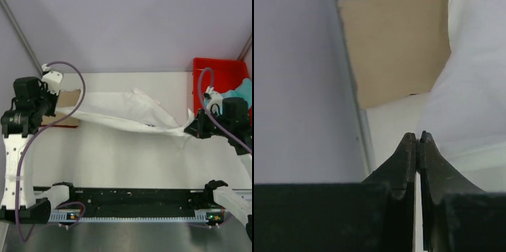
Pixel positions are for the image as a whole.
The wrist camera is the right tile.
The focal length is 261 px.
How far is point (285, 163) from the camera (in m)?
0.406
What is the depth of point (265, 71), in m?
0.410
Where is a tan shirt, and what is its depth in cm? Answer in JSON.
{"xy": [395, 47], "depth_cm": 46.6}
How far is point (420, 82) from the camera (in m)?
0.453
